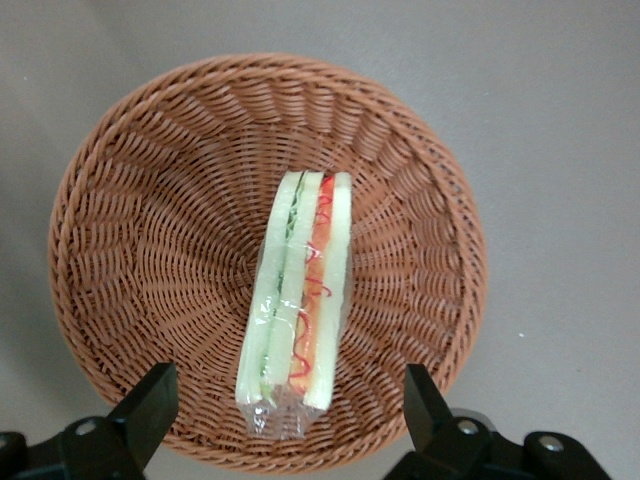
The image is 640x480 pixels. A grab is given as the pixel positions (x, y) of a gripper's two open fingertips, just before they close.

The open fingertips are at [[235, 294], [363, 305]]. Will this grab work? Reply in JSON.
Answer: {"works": true}

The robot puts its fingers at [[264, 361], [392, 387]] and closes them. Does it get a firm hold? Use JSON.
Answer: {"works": false, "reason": "finger_hits_object"}

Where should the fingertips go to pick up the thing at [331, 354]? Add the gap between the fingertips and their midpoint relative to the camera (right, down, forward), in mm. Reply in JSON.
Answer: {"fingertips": [[236, 286], [364, 298]], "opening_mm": 72, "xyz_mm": [-13, 26, 219]}

